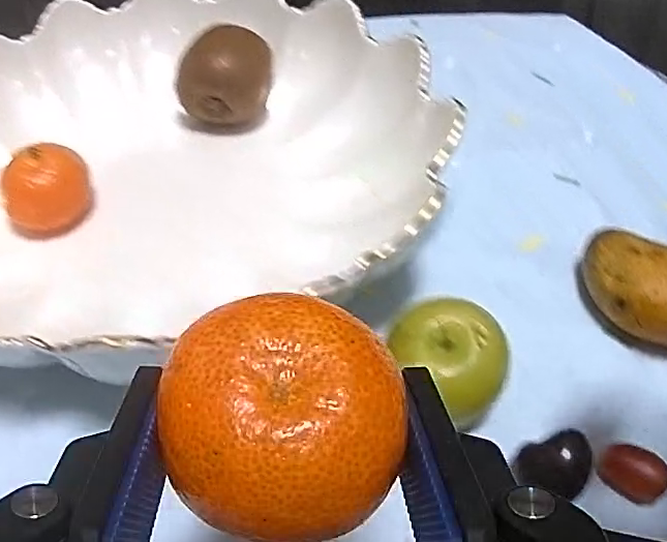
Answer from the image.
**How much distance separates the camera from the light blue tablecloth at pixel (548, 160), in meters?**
Somewhere near 0.354 m.

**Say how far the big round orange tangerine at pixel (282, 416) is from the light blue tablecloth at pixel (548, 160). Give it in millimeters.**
My estimate is 305 mm.

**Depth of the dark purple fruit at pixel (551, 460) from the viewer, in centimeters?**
That's 20.3 cm.

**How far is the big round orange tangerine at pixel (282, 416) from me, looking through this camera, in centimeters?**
It's roughly 9.4 cm from the lens.

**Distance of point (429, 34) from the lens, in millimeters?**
I'd say 462 mm.

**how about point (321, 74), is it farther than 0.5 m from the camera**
No

